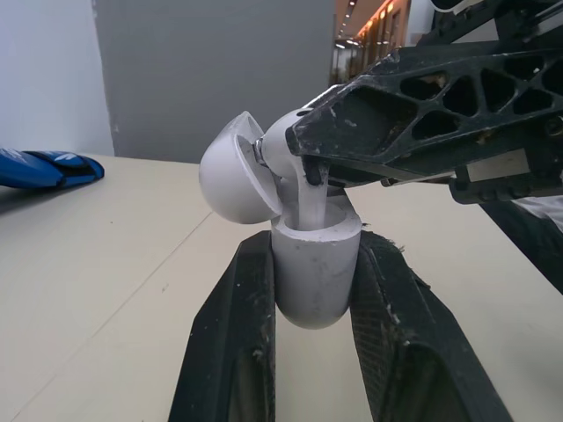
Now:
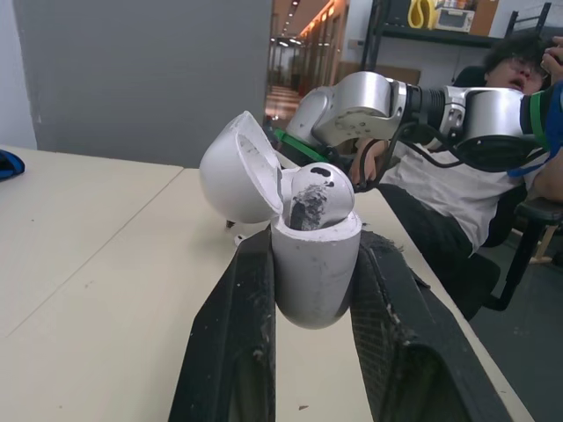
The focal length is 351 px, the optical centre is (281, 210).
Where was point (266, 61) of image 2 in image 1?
[327, 59]
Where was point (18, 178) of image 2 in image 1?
[98, 183]
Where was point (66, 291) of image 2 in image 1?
[140, 287]
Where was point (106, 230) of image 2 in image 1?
[175, 230]
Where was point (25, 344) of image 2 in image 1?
[106, 335]
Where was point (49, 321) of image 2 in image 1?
[126, 315]
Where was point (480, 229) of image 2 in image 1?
out of view
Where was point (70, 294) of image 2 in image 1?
[144, 290]
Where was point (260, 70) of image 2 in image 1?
[321, 69]
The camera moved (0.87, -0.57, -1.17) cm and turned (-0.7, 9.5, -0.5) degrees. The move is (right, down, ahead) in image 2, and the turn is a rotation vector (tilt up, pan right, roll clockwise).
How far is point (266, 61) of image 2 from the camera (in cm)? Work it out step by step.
In image 1: (327, 59)
Lens distortion: small
With the camera's turn undone = (327, 59) rotated by (0.7, -9.5, 0.5) degrees = (270, 55)
Shift in y = 55 - 61 = -6 px, too small to triangulate
Depth by eye ~ 70.2 cm
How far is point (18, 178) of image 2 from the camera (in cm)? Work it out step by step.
In image 1: (98, 183)
Lens distortion: small
With the camera's turn undone = (98, 183) rotated by (0.7, -9.5, 0.5) degrees = (16, 173)
Shift in y = 173 - 178 = -5 px, too small to triangulate
Depth by eye ~ 51.9 cm
